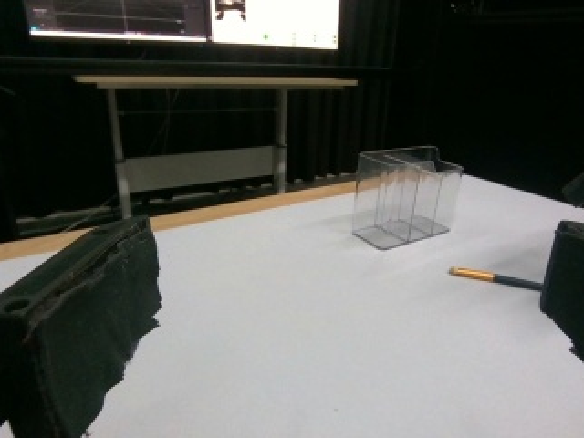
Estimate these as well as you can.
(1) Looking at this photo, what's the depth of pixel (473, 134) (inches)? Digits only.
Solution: 48.8
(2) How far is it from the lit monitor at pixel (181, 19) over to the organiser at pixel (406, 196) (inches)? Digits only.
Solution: 62.6
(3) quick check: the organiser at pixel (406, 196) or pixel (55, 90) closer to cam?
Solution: organiser at pixel (406, 196)
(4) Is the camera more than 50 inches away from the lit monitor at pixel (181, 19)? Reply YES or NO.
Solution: YES
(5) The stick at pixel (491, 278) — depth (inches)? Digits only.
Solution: 15.6
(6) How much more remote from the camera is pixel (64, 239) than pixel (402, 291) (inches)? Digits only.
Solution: 4.6
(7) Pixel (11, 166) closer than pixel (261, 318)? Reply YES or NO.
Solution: NO
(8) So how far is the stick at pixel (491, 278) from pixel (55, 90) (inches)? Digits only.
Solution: 80.7
